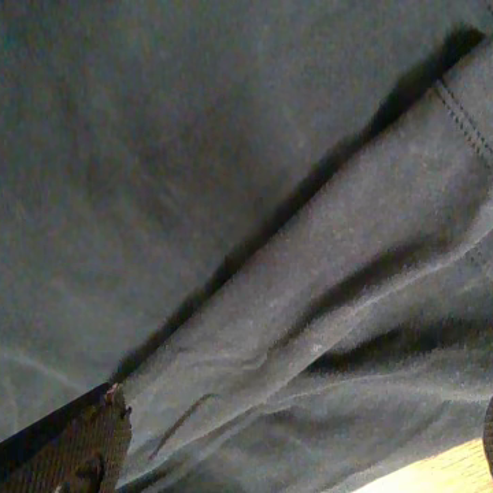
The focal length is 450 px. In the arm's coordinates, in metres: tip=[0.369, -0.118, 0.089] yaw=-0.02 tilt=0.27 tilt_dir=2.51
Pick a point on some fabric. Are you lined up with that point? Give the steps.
Fabric: pixel (318, 214)
Going straight down, the gripper lands at: (356, 274)
Gap right in the image ≈ -0.015 m
Gap up in the image ≈ 0.024 m
Image right, in the arm's axes = (cos(yaw), sin(yaw)) = (cos(-0.02), sin(-0.02)) = (1.000, -0.020)
Image up, in the arm's axes = (-sin(yaw), cos(yaw)) = (0.020, 1.000)
Move = gap right · image right + gap up · image up = -0.015 · (1.000, -0.020) + 0.024 · (0.020, 1.000) = (-0.015, 0.024) m
Goal = tip + move = (0.369, -0.118) + (-0.015, 0.024) = (0.354, -0.094) m
Distance to move = √((-0.015)² + 0.024²) = 0.028 m
Lined up (within 0.02 m)? 0.028 ≥ 0.02, so no
